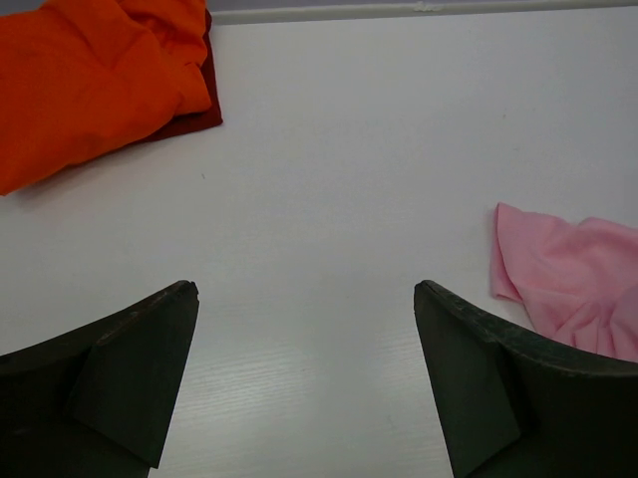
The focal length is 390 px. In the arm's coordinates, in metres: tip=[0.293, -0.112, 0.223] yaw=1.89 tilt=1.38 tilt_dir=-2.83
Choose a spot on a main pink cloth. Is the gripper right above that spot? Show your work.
Main pink cloth: pixel (572, 274)
Spot straight below the gripper: (304, 379)
Error right in the picture ≈ 0.263 m
Error up in the picture ≈ 0.096 m
Picture right, in the arm's axes = (cos(yaw), sin(yaw)) = (cos(1.89), sin(1.89)) = (-0.314, 0.949)
Picture up, in the arm's axes = (-sin(yaw), cos(yaw)) = (-0.949, -0.314)
Move = error right × picture right + error up × picture up = 0.263 × (-0.314, 0.949) + 0.096 × (-0.949, -0.314) = (-0.174, 0.219) m
New position = tip + move = (0.293, -0.112) + (-0.174, 0.219) = (0.119, 0.107) m
Distance to move = √((-0.174)² + 0.219²) = 0.280 m
Lined up (within 0.02 m)? 0.280 ≥ 0.02, so no
